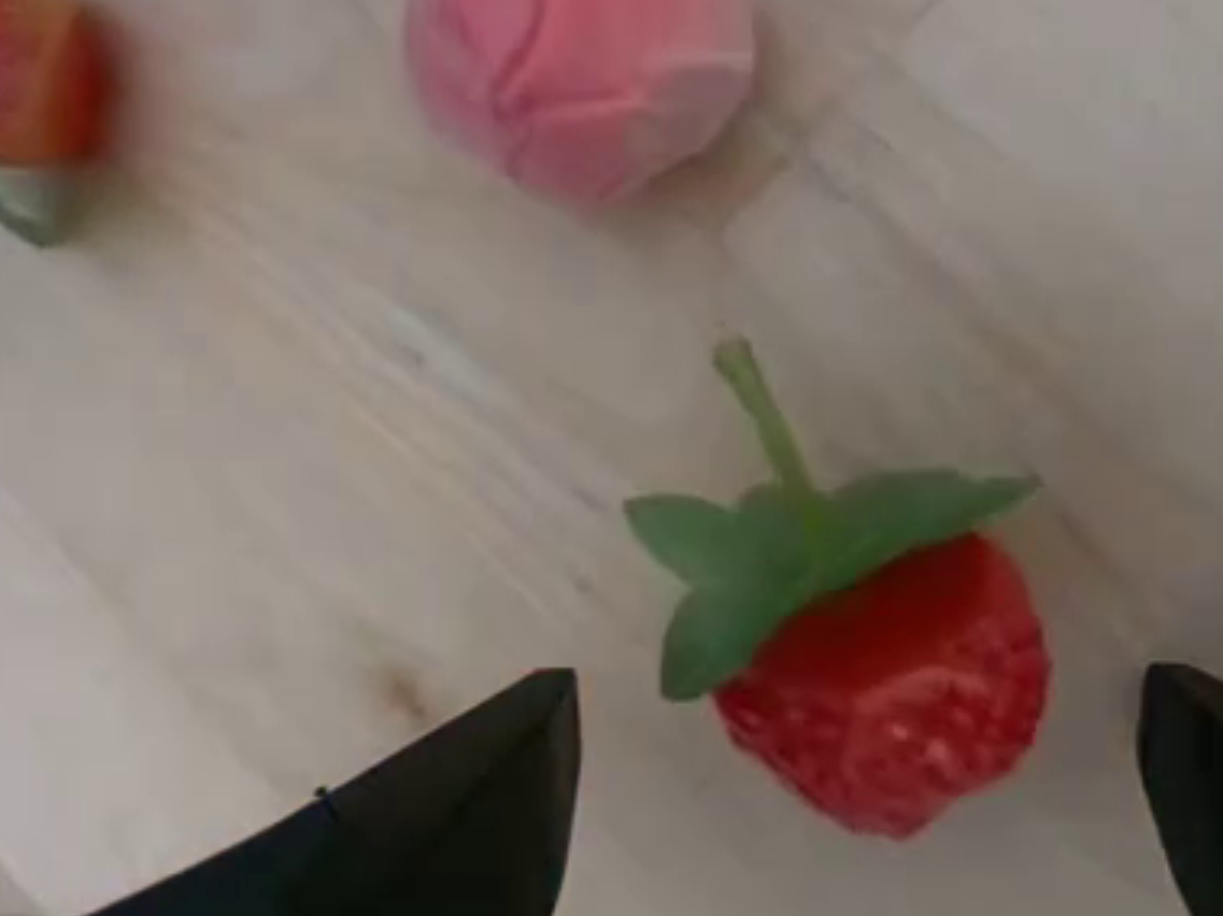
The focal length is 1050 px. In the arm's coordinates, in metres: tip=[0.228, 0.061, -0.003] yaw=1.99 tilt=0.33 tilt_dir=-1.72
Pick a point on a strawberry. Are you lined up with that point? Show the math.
Strawberry: pixel (872, 646)
Where the gripper would land: (856, 710)
Gap right in the picture ~ 0.004 m
Gap up in the picture ~ 0.010 m
Picture right, in the arm's axes = (cos(yaw), sin(yaw)) = (cos(1.99), sin(1.99)) = (-0.407, 0.913)
Picture up, in the arm's axes = (-sin(yaw), cos(yaw)) = (-0.913, -0.407)
Move = gap right * picture right + gap up * picture up = 0.004 * (-0.407, 0.913) + 0.010 * (-0.913, -0.407) = (-0.011, 0.000) m
Target = tip + move = (0.228, 0.061) + (-0.011, 0.000) = (0.217, 0.061) m
Length of the move = sqrt((-0.011)**2 + 0.000**2) = 0.011 m
Lined up (within 0.02 m)? 0.011 < 0.02, so yes
